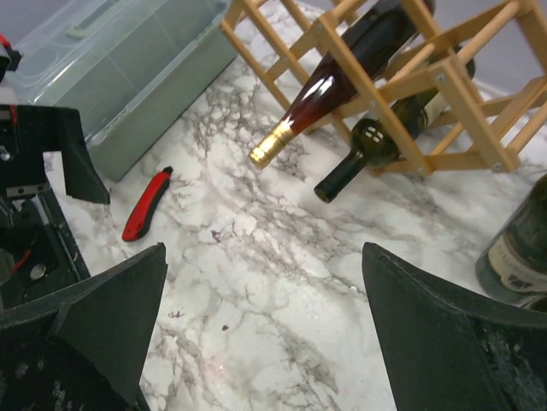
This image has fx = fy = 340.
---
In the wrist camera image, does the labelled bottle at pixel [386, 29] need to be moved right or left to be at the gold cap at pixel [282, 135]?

Left.

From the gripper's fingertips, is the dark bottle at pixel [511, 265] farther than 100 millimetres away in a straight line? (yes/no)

Yes.

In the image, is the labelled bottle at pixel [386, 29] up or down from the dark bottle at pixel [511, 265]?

Up.

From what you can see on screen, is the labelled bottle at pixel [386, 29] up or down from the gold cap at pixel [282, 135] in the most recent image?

Up.

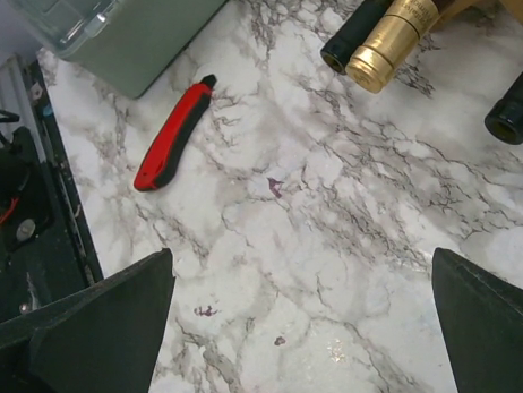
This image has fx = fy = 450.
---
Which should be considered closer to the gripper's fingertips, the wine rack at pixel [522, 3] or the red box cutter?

The wine rack.

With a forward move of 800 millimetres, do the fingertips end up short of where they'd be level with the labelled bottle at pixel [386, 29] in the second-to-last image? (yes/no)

No.

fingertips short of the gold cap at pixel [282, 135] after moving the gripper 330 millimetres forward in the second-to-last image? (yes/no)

No.

